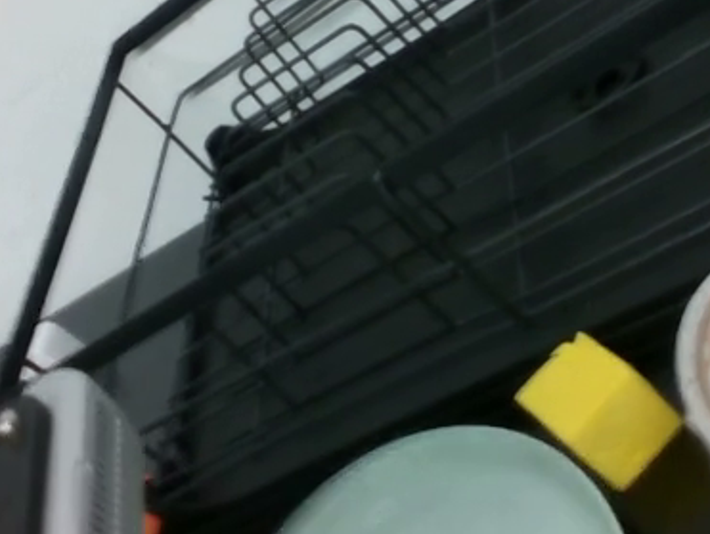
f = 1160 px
If you stretched a string from the spot at <35, 98> straight to the spot at <494, 41>, how long would it be? [millimetres] Reply in plain English.
A string stretched from the spot at <35, 98> to the spot at <494, 41> would measure 316 millimetres.
From this vantage point, how far off is the spot at <35, 98>? [millimetres] Reply in plain English.
The spot at <35, 98> is at a depth of 779 millimetres.
Taking 820 millimetres as the threshold, is the spot at <310, 305> beyond it from the camera? True or false?
false
